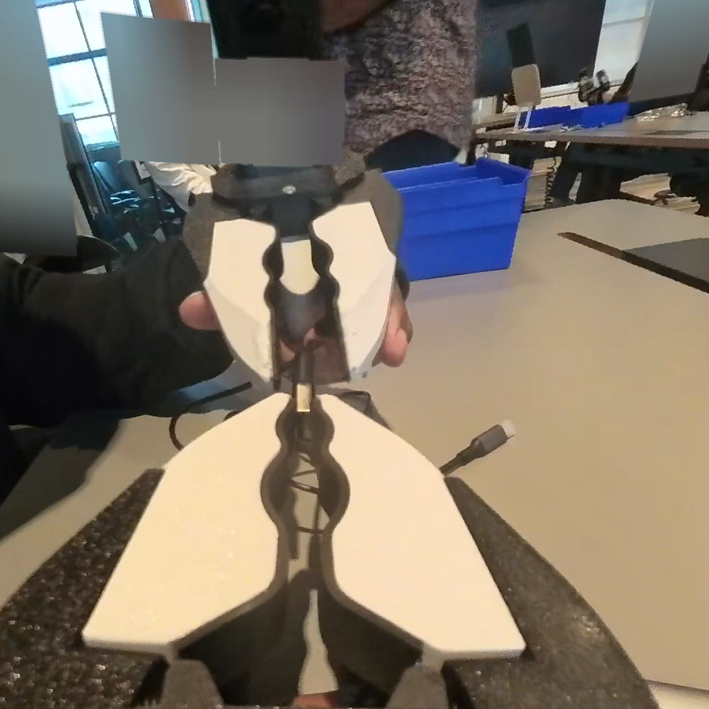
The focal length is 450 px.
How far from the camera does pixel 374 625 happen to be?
0.061m

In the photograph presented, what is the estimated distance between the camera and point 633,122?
298.8 centimetres

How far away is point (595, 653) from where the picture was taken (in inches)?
2.34

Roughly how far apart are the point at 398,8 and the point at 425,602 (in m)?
0.740

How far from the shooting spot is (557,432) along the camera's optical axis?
29.1cm

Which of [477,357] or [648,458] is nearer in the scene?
[648,458]

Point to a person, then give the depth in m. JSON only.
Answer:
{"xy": [407, 3], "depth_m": 0.651}

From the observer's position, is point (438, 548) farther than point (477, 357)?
No

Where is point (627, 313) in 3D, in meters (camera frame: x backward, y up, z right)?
(-0.444, 0.027, 0.238)

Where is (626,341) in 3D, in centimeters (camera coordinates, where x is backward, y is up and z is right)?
(-39.3, 0.2, 21.2)

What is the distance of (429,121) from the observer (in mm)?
726

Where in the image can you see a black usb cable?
(303,403)

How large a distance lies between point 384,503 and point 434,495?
1.1 cm

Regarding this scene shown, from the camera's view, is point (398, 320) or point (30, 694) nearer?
point (30, 694)

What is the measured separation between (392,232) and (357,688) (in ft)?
0.580

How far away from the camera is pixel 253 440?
0.322 ft

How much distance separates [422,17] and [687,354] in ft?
1.761

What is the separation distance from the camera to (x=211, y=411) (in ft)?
1.163

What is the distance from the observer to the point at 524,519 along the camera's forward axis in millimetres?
228
